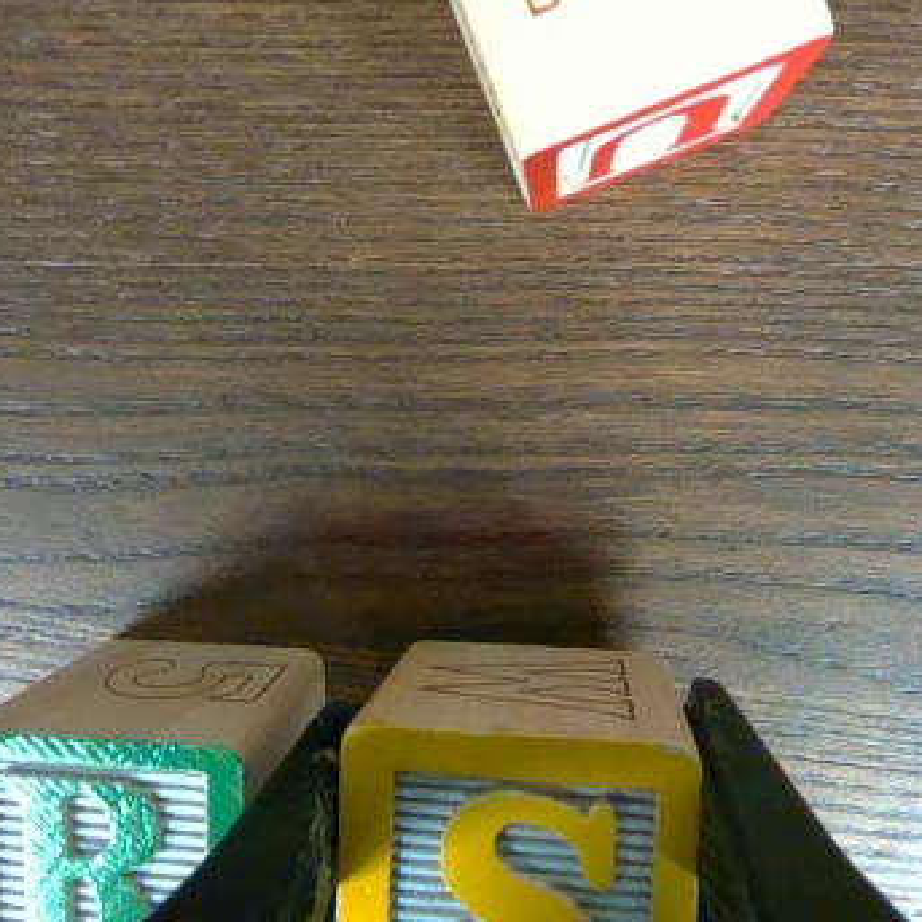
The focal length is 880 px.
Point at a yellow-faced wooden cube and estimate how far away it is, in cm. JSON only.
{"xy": [517, 745], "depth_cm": 7.7}
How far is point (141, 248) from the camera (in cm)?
11.6
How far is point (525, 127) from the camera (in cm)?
8.1
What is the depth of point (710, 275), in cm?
11.1
